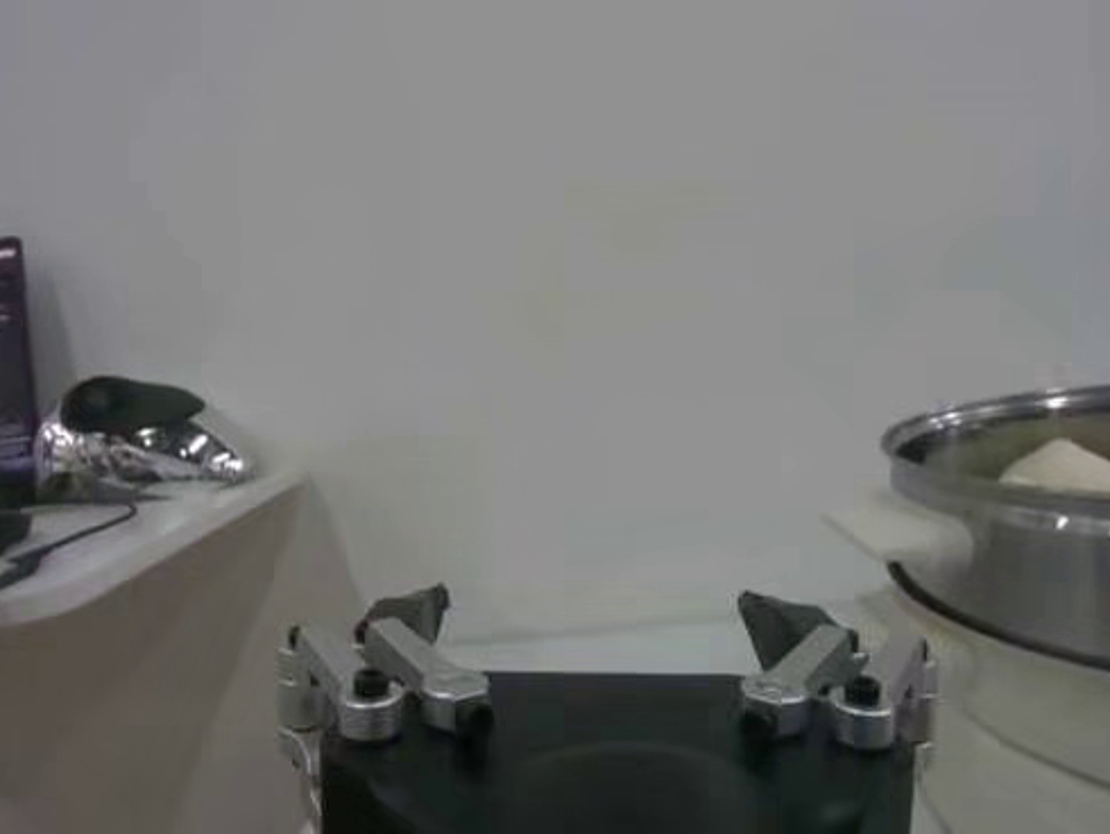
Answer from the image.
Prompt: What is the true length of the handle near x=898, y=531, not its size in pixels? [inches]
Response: About 2.6 inches

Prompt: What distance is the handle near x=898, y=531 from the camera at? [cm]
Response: About 36.4 centimetres

